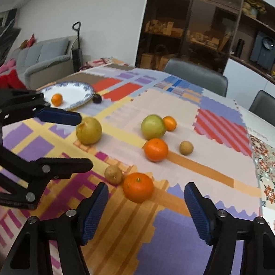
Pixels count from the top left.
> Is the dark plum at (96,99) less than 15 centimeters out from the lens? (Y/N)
N
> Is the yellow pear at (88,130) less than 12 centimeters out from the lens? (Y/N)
N
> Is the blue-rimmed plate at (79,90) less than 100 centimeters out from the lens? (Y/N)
Y
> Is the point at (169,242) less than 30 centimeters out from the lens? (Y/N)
Y
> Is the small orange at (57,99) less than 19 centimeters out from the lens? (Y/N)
N
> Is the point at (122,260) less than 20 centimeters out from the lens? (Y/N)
Y
